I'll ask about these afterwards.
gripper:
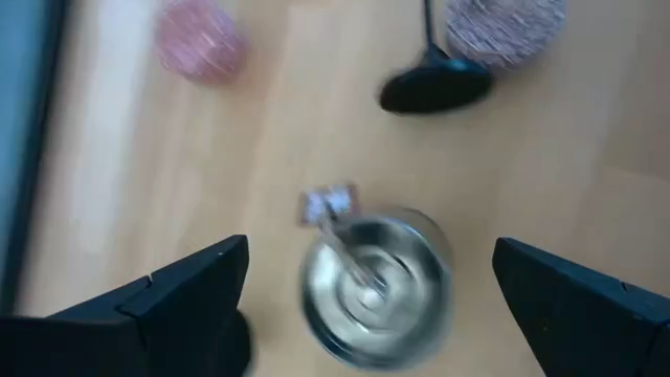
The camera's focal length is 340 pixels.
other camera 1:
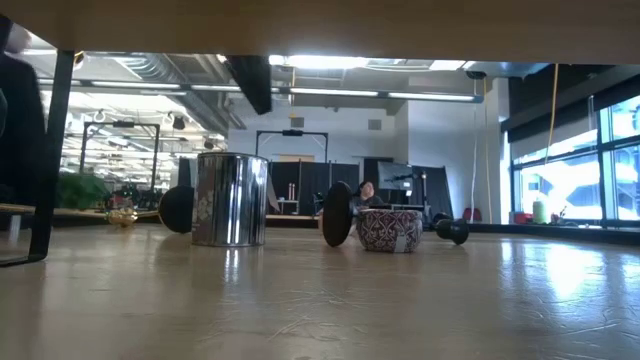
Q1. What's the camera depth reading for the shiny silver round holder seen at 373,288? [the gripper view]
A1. The depth is 6.4 inches.

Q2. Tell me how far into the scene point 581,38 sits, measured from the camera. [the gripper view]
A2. The depth is 8.3 inches.

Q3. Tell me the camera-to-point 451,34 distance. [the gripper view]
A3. Looks like 7.9 inches.

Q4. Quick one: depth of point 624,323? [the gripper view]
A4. Point 624,323 sits about 2.5 inches away.

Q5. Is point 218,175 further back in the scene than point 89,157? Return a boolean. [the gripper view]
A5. false

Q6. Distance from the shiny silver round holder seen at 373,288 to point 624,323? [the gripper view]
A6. Looks like 4.3 inches.

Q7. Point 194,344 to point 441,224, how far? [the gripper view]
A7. I get 7.6 inches.

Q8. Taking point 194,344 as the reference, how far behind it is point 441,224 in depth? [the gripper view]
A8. About 6.4 inches.

